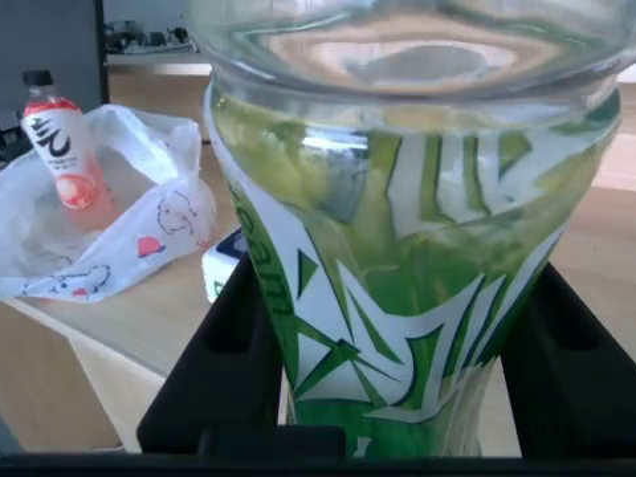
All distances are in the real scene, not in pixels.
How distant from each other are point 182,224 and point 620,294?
47.7 centimetres

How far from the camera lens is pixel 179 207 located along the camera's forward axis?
548 millimetres

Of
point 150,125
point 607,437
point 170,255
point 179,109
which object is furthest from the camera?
point 179,109

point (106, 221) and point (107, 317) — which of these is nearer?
point (107, 317)

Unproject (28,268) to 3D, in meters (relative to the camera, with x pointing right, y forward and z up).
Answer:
(-0.344, 0.547, -0.036)

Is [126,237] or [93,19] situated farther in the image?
[93,19]

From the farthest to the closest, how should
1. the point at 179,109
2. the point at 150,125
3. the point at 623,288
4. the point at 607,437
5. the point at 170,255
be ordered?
the point at 179,109 > the point at 150,125 > the point at 170,255 > the point at 623,288 > the point at 607,437

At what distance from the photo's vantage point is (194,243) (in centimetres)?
53.5

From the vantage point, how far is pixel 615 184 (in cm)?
55.1

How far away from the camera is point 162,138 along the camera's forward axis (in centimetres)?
60.8

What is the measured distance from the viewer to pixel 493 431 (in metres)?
0.284

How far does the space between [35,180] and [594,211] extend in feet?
2.468

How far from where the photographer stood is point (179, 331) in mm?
431

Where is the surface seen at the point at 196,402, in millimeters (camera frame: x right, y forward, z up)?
(-20, 73, -27)

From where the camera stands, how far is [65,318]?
1.564ft

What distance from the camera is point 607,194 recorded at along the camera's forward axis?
549mm

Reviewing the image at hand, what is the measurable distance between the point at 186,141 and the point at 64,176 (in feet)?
0.561

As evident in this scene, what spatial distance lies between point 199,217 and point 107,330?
17.2cm

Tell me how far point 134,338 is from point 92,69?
57.4 centimetres

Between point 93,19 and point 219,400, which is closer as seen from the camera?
point 219,400

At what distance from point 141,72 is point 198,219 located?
19.35 inches

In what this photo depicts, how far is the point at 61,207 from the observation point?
67.4cm

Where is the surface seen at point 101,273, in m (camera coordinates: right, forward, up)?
(-0.237, 0.499, -0.039)
